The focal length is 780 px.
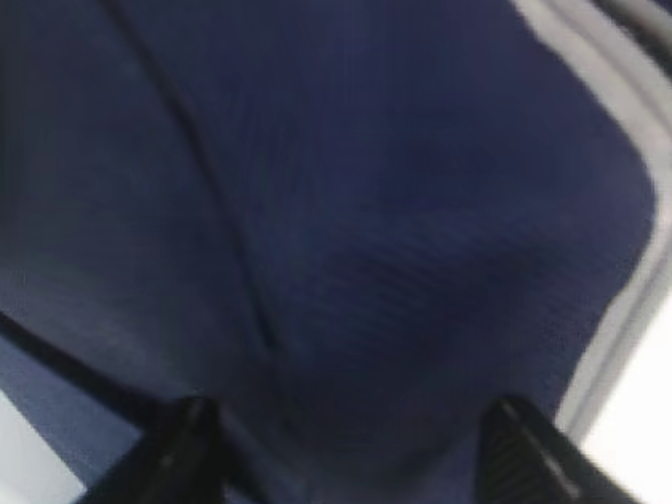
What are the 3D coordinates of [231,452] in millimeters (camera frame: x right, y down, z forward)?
(-15, 28, 111)

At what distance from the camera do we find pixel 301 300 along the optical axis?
0.095m

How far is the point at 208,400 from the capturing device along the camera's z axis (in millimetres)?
112

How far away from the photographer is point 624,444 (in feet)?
1.005

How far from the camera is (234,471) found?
113mm

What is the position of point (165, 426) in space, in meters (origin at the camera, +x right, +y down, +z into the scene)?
(-0.022, 0.023, 0.103)

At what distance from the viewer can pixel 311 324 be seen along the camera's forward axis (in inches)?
3.80

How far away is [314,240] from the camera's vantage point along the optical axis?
9.5cm

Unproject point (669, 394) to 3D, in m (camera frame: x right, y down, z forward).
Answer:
(0.133, 0.057, 0.318)

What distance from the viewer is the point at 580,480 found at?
0.091 metres

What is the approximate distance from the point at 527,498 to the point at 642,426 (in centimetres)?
24.7

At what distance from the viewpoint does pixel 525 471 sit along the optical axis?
97mm

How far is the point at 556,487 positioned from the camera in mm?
90
